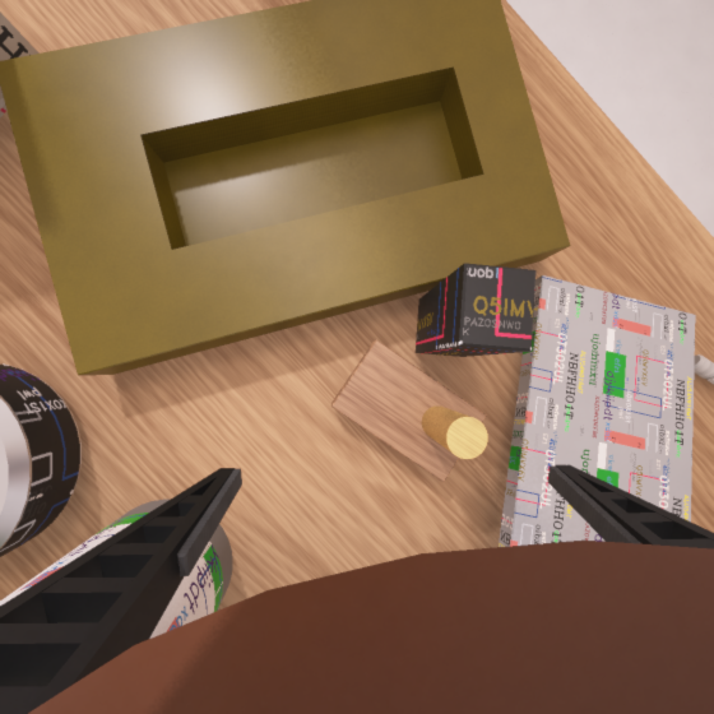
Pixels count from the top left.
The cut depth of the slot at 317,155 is 20 mm.
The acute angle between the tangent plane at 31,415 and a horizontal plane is 90 degrees.
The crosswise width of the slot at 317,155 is 50 mm.
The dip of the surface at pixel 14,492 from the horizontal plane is 45 degrees.
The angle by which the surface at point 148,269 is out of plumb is 90 degrees.
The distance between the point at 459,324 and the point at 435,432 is 46 mm.
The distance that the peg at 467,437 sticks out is 35 mm.
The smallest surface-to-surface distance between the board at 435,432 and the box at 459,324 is 7 mm.
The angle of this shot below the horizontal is 86 degrees.
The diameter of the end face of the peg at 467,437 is 15 mm.
